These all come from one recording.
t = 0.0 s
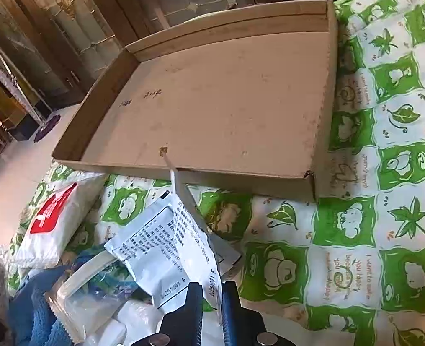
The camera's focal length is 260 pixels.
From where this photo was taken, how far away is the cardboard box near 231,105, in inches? 8.9 inches.
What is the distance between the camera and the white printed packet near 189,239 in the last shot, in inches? 5.4 inches.
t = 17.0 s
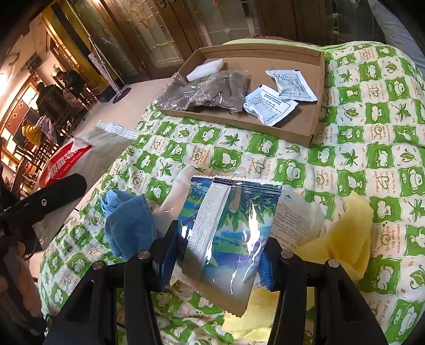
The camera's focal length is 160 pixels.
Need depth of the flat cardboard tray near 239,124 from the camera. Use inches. 9.4 inches.
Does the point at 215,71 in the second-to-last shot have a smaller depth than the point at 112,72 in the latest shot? Yes.
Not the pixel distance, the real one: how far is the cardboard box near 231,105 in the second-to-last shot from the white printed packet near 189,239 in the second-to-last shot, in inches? 5.3 inches.
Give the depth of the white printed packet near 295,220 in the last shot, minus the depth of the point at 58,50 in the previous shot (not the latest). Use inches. -53.4 inches.
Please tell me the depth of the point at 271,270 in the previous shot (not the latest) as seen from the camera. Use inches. 5.8 inches.
